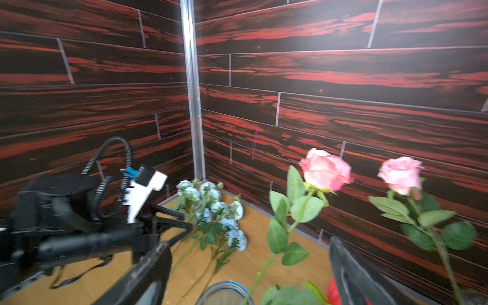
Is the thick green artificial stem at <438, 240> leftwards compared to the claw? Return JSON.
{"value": false}
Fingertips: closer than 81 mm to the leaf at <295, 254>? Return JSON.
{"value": false}
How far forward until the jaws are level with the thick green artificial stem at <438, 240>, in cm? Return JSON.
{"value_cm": 13.7}
